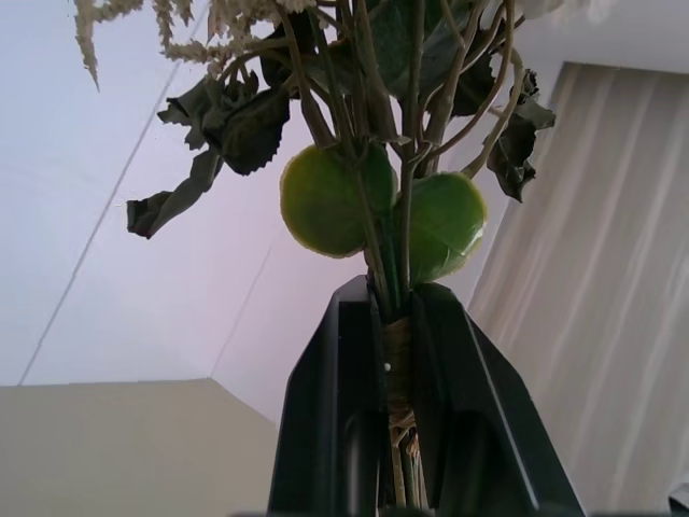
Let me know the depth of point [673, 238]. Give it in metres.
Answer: 0.980
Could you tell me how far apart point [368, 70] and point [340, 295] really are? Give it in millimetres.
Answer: 47
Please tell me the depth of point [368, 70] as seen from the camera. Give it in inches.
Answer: 3.5
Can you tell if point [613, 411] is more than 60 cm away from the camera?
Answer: Yes
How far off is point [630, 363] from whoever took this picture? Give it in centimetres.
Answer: 95.1
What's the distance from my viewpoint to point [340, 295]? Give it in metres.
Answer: 0.085
